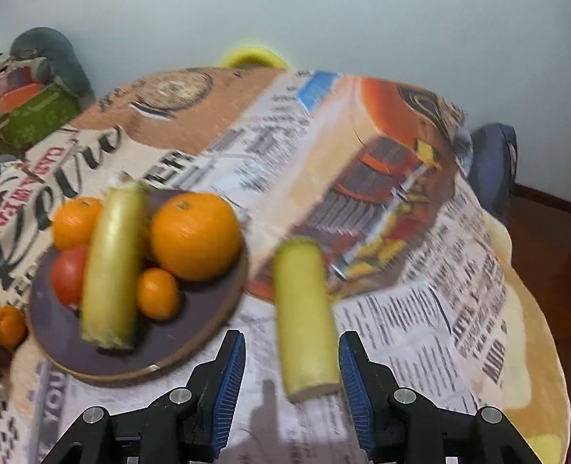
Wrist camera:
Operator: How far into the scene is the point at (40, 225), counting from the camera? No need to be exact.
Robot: Approx. 27 cm
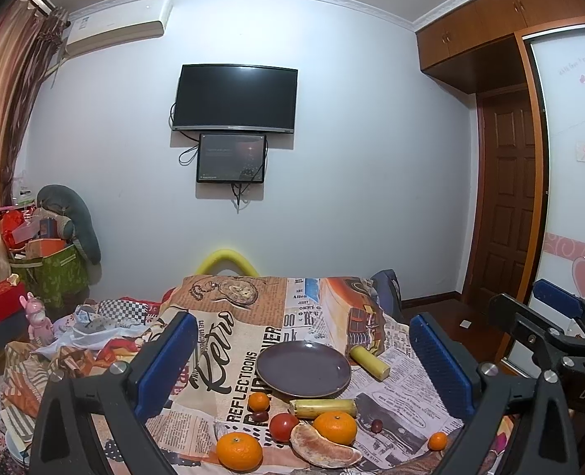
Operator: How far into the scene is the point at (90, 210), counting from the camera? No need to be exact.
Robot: Approx. 126 cm
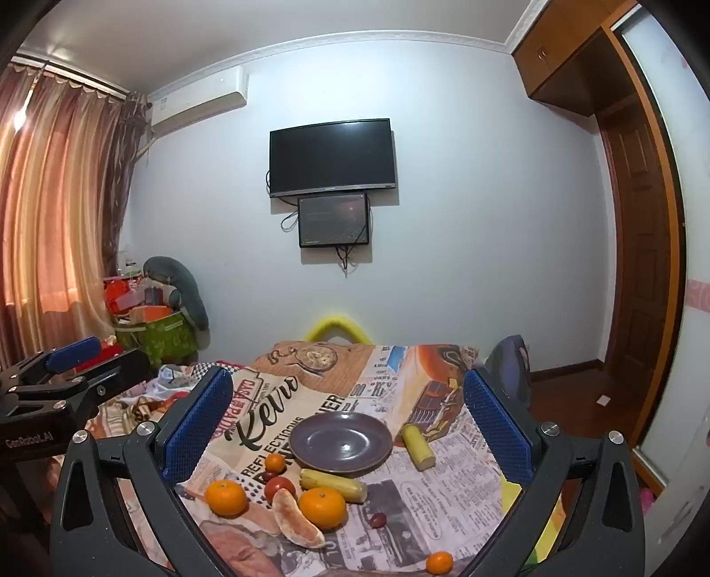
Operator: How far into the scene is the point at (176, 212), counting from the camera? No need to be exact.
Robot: Approx. 163 cm
